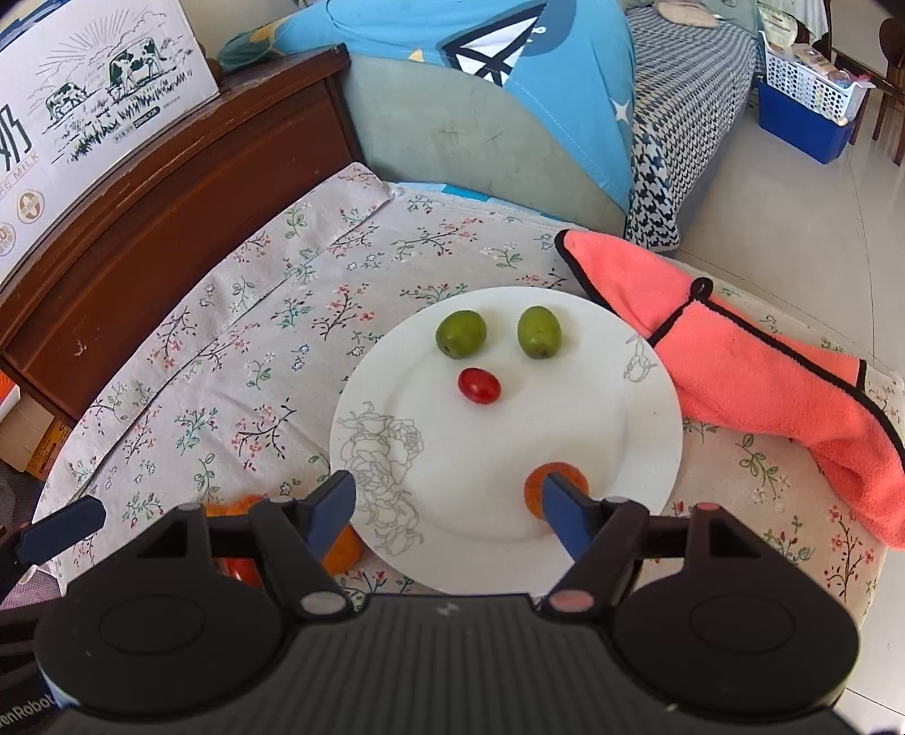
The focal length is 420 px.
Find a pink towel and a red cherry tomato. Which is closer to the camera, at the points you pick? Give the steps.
Pink towel: at (764, 362), depth ~ 19.9 cm
Red cherry tomato: at (479, 386), depth ~ 25.0 cm
Comparison: 19.9 < 25.0
Closer to the camera: pink towel
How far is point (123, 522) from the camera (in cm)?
25.9
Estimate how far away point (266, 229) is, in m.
0.38
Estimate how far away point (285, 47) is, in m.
0.38
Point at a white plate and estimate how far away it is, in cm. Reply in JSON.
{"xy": [623, 441], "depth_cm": 22.2}
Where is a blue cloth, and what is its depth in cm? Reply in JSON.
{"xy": [575, 90], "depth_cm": 25.9}
